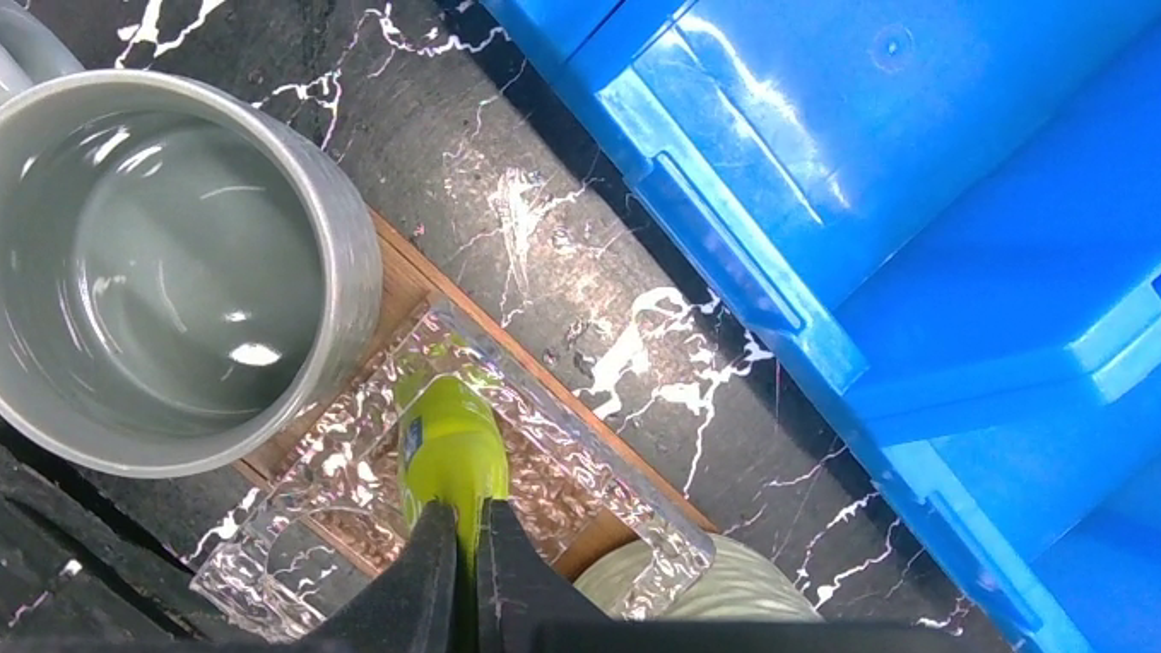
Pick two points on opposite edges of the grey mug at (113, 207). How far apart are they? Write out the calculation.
Real span ~ 8.6 cm
Edges: (19, 428), (170, 77)
Span in pixels = sqrt((170 - 19)**2 + (428 - 77)**2) = 382 px
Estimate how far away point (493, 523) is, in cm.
12.2
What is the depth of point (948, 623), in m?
0.334
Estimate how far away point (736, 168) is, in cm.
28.1
